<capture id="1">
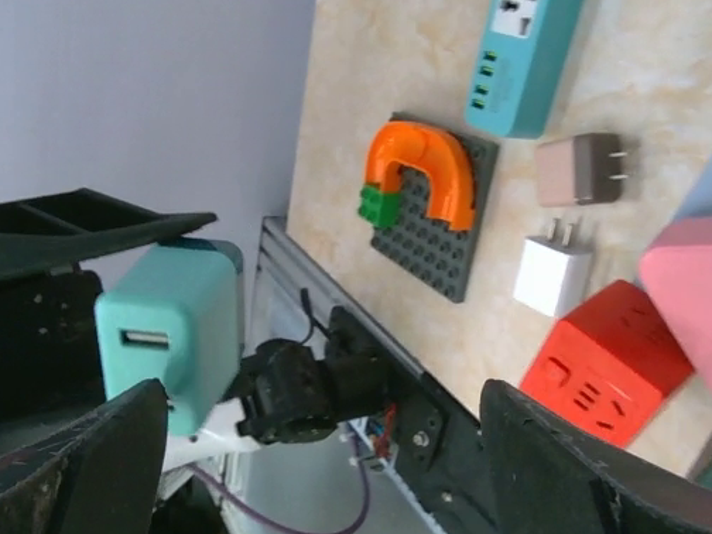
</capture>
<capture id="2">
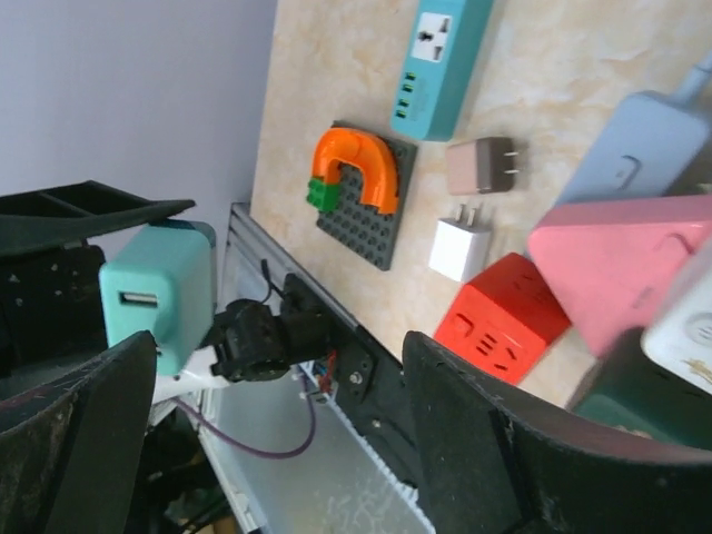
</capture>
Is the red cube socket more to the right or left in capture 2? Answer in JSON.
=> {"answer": "right"}
